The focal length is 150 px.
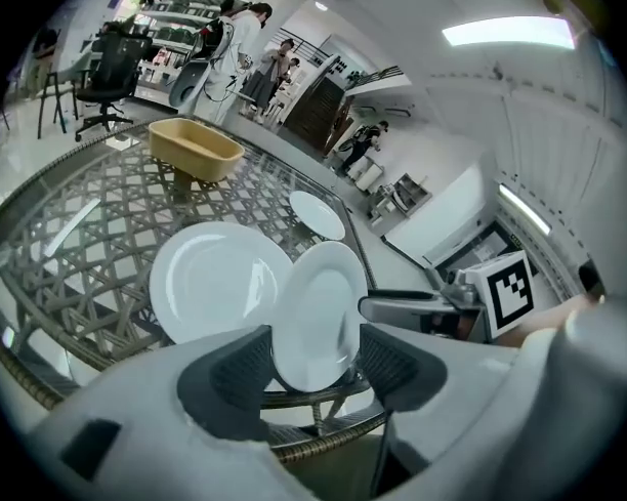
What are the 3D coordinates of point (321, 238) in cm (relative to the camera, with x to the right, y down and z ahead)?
(1.7, -2.7, 33.5)

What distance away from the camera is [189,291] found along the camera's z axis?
0.12 m

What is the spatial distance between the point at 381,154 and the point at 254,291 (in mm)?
5023

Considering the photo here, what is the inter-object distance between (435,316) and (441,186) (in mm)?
3303

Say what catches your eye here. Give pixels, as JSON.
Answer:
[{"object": "lifted plate", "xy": [321, 311]}]

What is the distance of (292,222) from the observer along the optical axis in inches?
12.12

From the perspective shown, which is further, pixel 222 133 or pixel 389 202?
pixel 389 202

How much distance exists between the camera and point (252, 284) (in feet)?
0.56

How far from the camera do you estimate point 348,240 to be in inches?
16.00

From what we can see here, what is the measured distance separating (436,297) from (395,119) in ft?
19.72

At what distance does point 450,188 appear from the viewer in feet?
6.96

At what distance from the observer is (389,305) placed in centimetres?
14.0

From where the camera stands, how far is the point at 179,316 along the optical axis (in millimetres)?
101

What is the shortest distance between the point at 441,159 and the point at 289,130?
368.4 centimetres

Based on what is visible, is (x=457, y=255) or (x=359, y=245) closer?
(x=359, y=245)

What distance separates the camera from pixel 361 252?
387 mm

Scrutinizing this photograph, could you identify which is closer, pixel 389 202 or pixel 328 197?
pixel 328 197

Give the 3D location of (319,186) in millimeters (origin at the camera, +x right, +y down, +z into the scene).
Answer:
(20, -228, 528)
